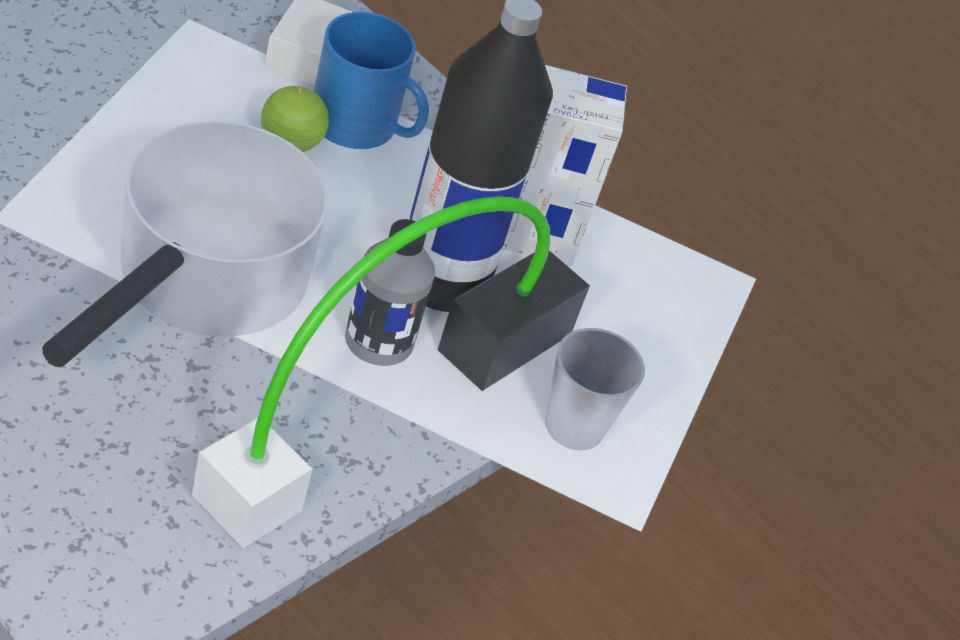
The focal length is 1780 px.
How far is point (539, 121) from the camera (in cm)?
145.3
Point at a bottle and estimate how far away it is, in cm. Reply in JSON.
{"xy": [391, 303], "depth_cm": 148.0}
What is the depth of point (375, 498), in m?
1.443
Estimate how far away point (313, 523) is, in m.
1.413
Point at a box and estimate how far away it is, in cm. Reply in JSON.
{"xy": [301, 38], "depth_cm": 174.4}
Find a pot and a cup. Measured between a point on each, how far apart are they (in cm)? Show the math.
Pot: pixel (211, 215), depth ~ 160.8 cm
Cup: pixel (595, 371), depth ~ 152.9 cm
Gap in the image plane ~ 36.8 cm
Depth gap = 160.8 - 152.9 = 7.9 cm
Total distance = sqrt(gap in the image plane**2 + depth gap**2) = sqrt(36.8**2 + 7.9**2) = 37.6 cm
